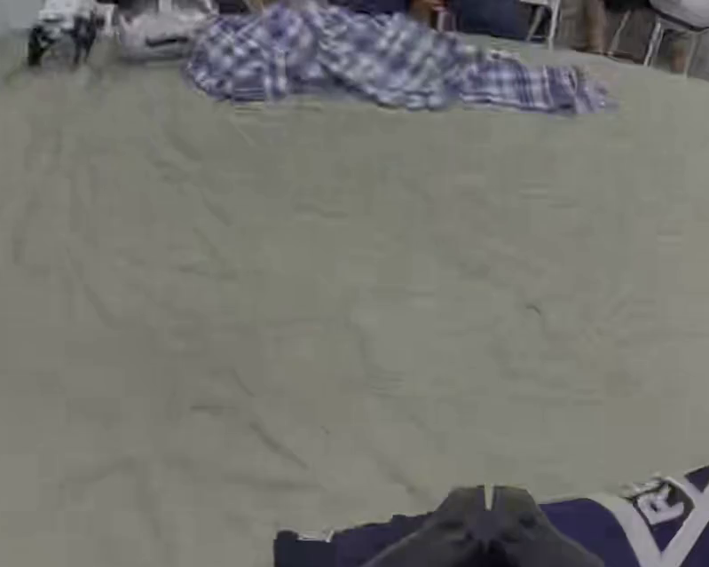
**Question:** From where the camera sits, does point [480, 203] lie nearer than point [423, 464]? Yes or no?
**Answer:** No

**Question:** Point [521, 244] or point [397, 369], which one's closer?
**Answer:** Point [397, 369]

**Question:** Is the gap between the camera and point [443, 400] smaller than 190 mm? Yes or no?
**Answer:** No

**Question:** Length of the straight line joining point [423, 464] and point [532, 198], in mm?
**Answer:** 358 mm

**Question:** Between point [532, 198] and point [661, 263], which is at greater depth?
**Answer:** Point [532, 198]

